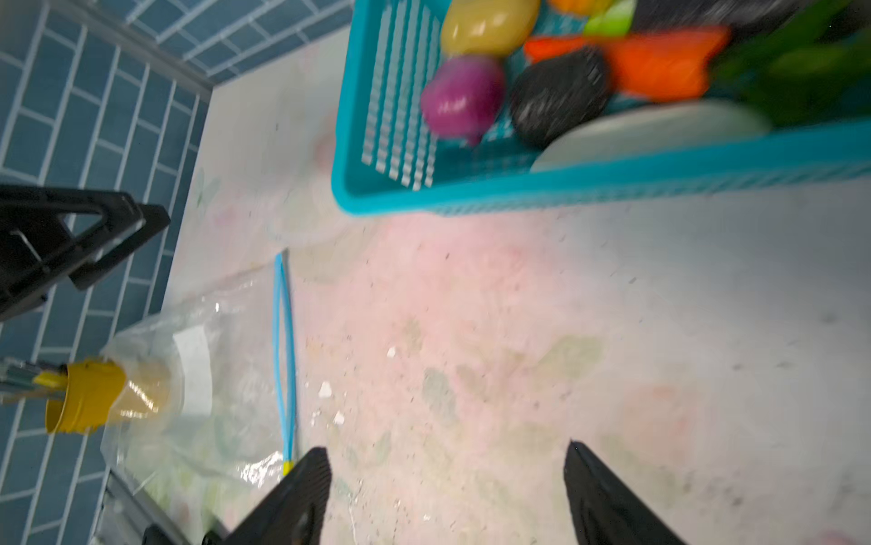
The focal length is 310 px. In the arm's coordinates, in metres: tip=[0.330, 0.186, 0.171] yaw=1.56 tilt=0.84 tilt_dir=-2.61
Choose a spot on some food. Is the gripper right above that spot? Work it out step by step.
Food: pixel (560, 91)
Going straight down, the gripper lands at: (547, 401)
Gap right in the image: about 0.036 m
Gap up in the image: about 0.199 m
Image right, in the arm's axes = (cos(yaw), sin(yaw)) = (cos(1.56), sin(1.56)) = (0.011, 1.000)
Image up, in the arm's axes = (-sin(yaw), cos(yaw)) = (-1.000, 0.011)
Move = gap right * image right + gap up * image up = 0.036 * (0.011, 1.000) + 0.199 * (-1.000, 0.011) = (-0.199, 0.038) m
New position = tip + move = (0.330, 0.186) + (-0.199, 0.038) = (0.131, 0.224) m
Length of the move = sqrt((-0.199)^2 + 0.038^2) = 0.203 m
Lined up (within 0.02 m)? 0.203 >= 0.02, so no
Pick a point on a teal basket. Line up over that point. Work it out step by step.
Teal basket: pixel (397, 169)
Going straight down, the gripper lands at: (547, 401)
Gap right in the image: about -0.101 m
Gap up in the image: about 0.182 m
Image right, in the arm's axes = (cos(yaw), sin(yaw)) = (cos(1.56), sin(1.56)) = (0.011, 1.000)
Image up, in the arm's axes = (-sin(yaw), cos(yaw)) = (-1.000, 0.011)
Move = gap right * image right + gap up * image up = -0.101 * (0.011, 1.000) + 0.182 * (-1.000, 0.011) = (-0.183, -0.099) m
New position = tip + move = (0.330, 0.186) + (-0.183, -0.099) = (0.147, 0.087) m
Length of the move = sqrt((-0.183)^2 + (-0.099)^2) = 0.208 m
Already lined up (within 0.02 m)? 0.208 >= 0.02, so no
